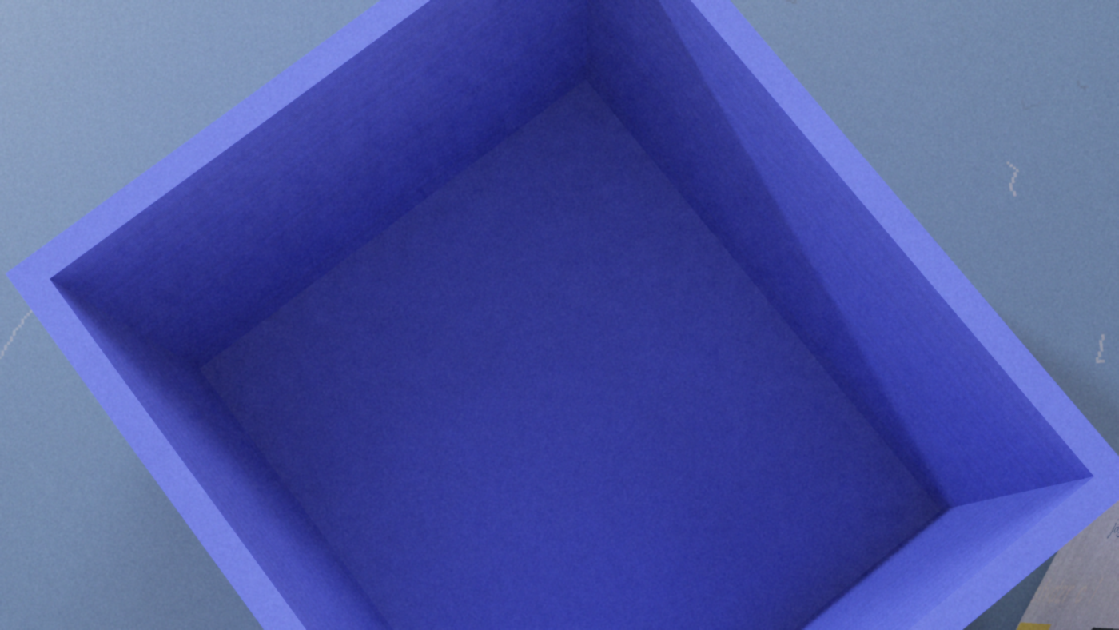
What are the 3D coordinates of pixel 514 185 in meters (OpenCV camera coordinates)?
(-0.009, -0.025, 0.283)

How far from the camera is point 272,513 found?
0.232 meters

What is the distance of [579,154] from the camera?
0.284m

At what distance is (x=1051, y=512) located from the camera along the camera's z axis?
19.1 centimetres

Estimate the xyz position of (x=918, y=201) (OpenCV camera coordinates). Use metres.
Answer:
(0.069, -0.022, 0.285)

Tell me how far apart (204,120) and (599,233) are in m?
0.081

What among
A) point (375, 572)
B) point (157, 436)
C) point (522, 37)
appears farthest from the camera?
point (375, 572)

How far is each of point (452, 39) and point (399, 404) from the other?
0.080 m

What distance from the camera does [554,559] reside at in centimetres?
27.0

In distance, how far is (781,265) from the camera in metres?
0.254

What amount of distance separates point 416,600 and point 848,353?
8.9 cm

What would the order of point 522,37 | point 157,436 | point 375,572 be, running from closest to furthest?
point 157,436 → point 522,37 → point 375,572

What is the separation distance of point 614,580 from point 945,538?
2.48 inches

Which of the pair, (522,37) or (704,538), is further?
(704,538)

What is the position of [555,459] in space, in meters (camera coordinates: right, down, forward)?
(-0.001, 0.027, 0.273)

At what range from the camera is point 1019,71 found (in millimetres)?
290

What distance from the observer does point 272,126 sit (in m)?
0.205

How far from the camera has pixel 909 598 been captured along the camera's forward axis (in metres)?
0.209

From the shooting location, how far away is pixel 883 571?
0.829ft

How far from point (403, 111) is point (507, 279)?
0.054 metres

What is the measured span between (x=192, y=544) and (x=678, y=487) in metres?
0.091

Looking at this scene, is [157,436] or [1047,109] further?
[1047,109]
